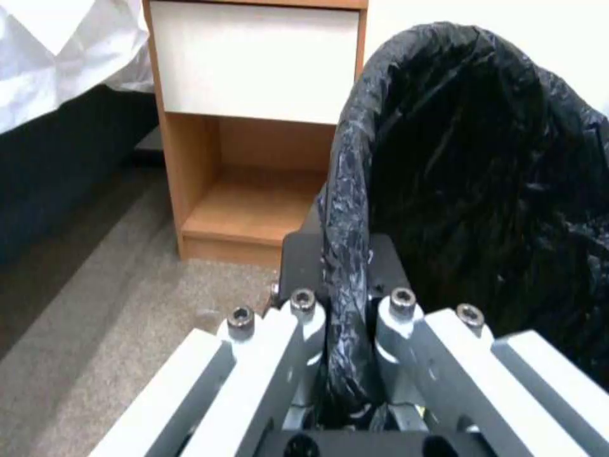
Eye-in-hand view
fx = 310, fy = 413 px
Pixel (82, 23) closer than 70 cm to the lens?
yes
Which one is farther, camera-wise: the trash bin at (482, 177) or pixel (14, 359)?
pixel (14, 359)
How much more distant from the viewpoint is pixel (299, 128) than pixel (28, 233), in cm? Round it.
45 cm
